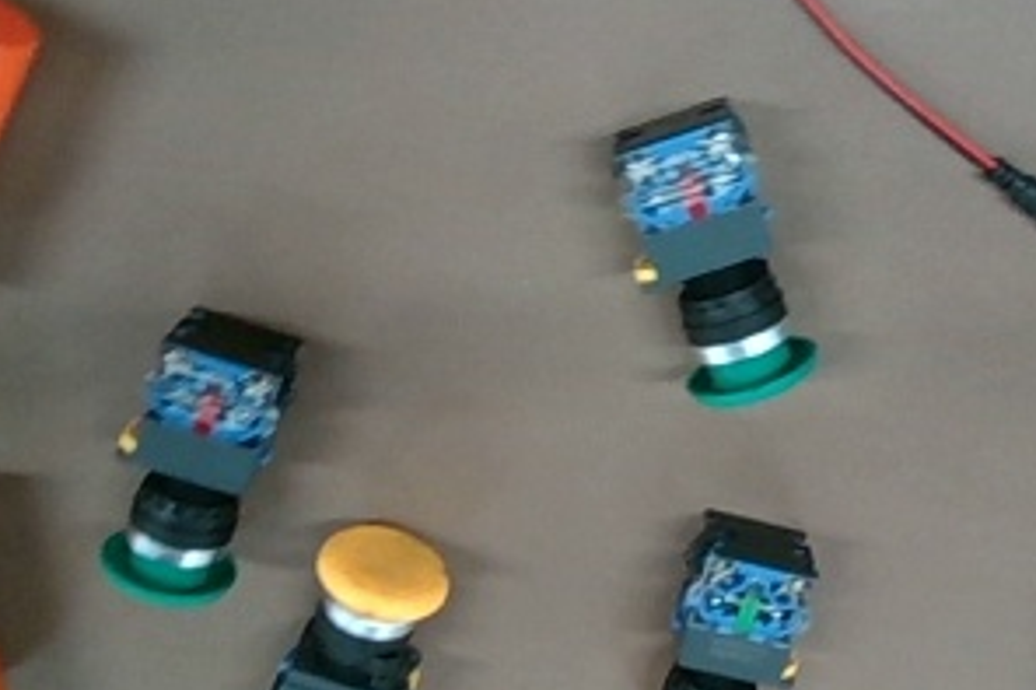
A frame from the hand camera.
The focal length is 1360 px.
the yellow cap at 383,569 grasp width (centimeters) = 3.9
